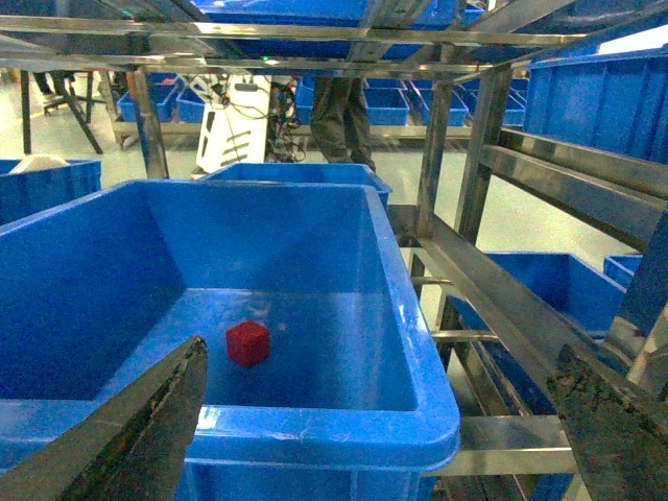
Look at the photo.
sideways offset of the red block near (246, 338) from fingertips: Left by 0.120 m
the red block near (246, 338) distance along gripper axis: 0.281 m
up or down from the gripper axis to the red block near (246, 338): Down
